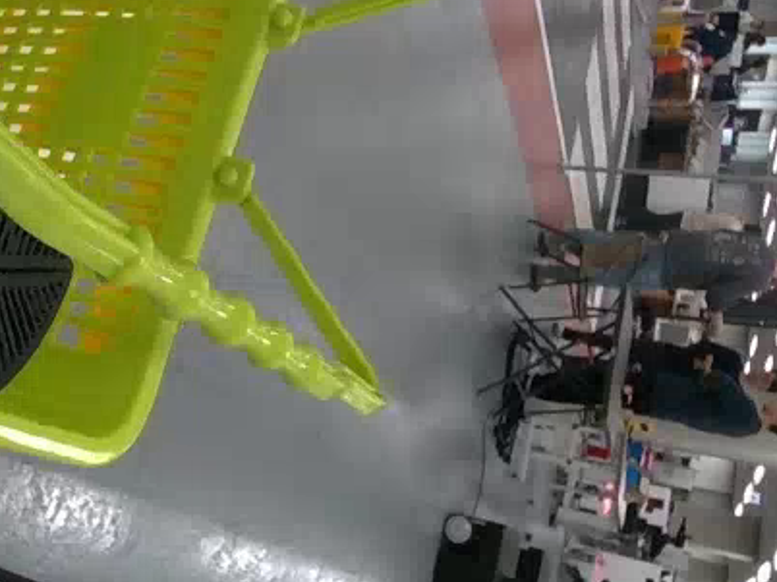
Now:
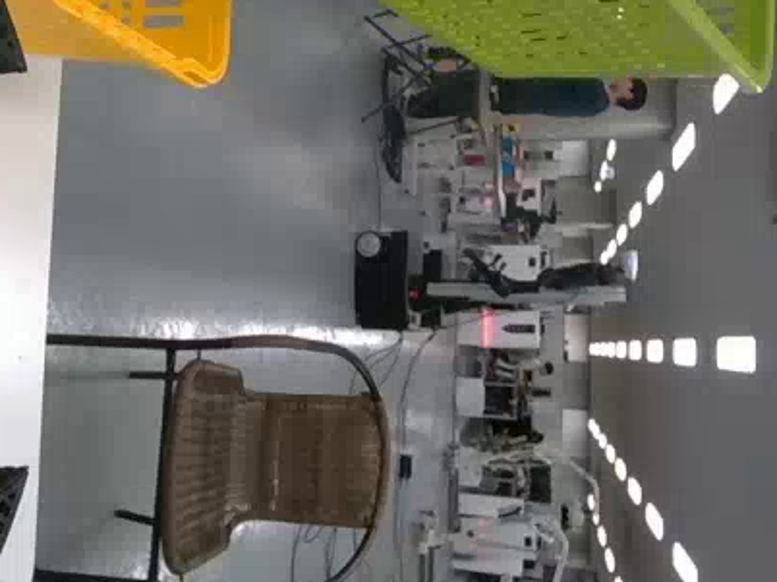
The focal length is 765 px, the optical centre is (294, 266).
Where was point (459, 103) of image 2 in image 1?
[586, 394]
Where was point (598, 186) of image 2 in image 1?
[740, 510]
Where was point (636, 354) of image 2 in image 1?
out of view
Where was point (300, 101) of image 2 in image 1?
[411, 361]
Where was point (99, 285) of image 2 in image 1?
[124, 528]
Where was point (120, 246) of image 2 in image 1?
[163, 487]
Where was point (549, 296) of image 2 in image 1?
out of view
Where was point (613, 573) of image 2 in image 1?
out of view
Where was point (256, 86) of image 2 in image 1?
[364, 338]
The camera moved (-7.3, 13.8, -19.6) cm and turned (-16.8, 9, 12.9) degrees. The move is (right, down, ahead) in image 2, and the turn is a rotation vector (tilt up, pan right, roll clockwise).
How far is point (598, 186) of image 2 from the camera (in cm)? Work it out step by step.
Same point in image 1: (740, 510)
Lens distortion: small
With the camera's turn undone = (740, 510) rotated by (16.8, -9, -12.9) degrees = (596, 189)
Disparity in y = 189 - 186 = 3 px, too small to triangulate
Estimated depth: about 851.8 cm
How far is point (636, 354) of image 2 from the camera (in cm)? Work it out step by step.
Same point in image 1: out of view, so can't triangulate
Estimated depth: about 870.8 cm
